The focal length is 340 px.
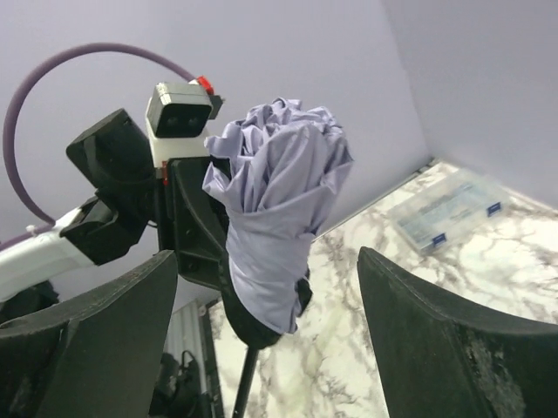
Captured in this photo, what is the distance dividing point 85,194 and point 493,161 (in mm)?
852

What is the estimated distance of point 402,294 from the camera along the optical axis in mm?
92

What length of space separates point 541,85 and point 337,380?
565 mm

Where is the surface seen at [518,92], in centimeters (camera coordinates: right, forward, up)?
(38.8, 55.4, 19.4)

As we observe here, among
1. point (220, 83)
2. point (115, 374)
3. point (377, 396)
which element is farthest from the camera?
point (220, 83)

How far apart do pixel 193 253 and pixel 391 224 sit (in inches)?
23.94

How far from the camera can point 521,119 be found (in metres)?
0.58

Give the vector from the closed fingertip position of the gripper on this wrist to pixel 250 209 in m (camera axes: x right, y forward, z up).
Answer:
(-0.010, 0.034, 0.020)

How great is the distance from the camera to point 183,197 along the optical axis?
0.27 meters

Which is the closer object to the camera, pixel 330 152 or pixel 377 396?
pixel 330 152

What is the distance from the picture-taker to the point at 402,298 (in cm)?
9.2

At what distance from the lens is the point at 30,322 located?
76mm

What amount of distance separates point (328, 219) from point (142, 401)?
836 mm

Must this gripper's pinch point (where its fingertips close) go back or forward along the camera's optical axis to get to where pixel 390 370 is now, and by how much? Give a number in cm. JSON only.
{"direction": "back", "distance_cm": 4.4}

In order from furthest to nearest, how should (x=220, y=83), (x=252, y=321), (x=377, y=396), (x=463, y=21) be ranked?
(x=220, y=83) → (x=463, y=21) → (x=377, y=396) → (x=252, y=321)

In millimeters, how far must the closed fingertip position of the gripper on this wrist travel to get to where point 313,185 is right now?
48

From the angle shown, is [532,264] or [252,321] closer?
[252,321]

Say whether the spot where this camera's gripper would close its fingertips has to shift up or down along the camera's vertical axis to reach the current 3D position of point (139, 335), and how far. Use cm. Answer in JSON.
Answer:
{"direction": "down", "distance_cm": 2.0}

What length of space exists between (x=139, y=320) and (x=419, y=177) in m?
0.87

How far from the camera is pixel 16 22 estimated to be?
1.829ft

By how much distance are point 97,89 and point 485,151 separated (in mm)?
783

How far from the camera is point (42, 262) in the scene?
0.40m

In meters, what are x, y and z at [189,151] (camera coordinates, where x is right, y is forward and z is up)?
(-0.079, 0.295, 0.051)

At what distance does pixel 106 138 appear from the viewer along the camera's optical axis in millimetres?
315

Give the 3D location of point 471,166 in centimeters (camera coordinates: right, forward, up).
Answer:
(44.2, 79.0, 10.3)

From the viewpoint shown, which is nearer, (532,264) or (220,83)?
(532,264)

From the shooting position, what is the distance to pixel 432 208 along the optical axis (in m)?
0.75
